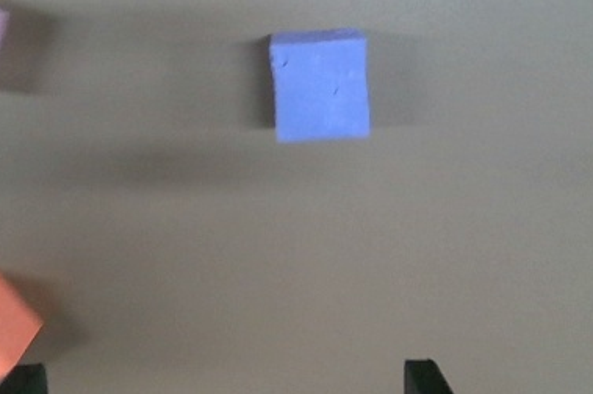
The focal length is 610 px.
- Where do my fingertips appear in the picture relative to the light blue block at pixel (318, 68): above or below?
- below
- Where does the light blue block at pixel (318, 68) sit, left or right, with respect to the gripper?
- right
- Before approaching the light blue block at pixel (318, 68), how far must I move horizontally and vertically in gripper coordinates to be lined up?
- 44 millimeters right / 85 millimeters up
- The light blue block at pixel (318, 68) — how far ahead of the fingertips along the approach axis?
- about 222 millimeters
